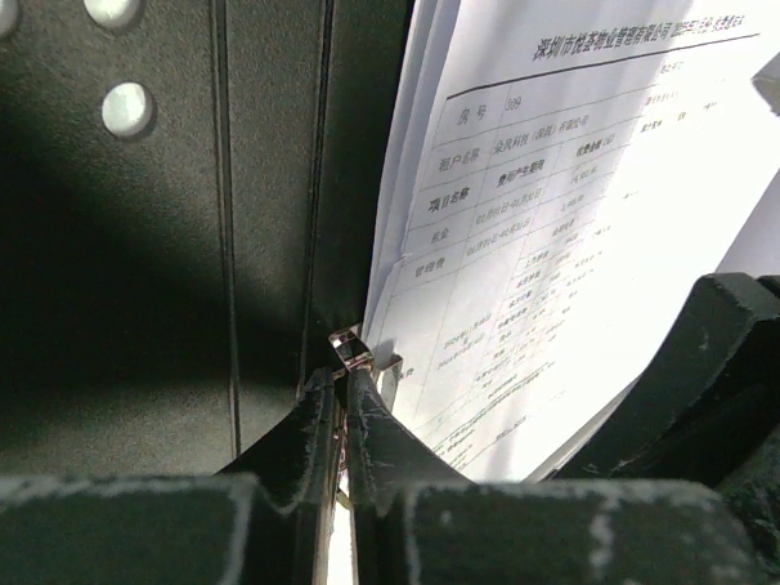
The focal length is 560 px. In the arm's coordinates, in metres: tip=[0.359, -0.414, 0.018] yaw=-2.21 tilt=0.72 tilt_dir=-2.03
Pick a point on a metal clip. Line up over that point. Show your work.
Metal clip: at (353, 347)
Spot straight below the gripper: (333, 374)
Error right in the image: about 0.006 m
Error up in the image: about 0.009 m
Image right, in the arm's axes = (cos(yaw), sin(yaw)) = (cos(-2.21), sin(-2.21)) = (-0.597, -0.803)
Image up, in the arm's axes = (-sin(yaw), cos(yaw)) = (0.803, -0.597)
Move = error right * image right + error up * image up = 0.006 * (-0.597, -0.803) + 0.009 * (0.803, -0.597) = (0.004, -0.010) m
Target = tip + move = (0.359, -0.414) + (0.004, -0.010) = (0.363, -0.424) m
Distance to move = sqrt(0.004^2 + (-0.010)^2) = 0.011 m
Lined up to begin with (within 0.02 m)? 0.011 < 0.02, so yes
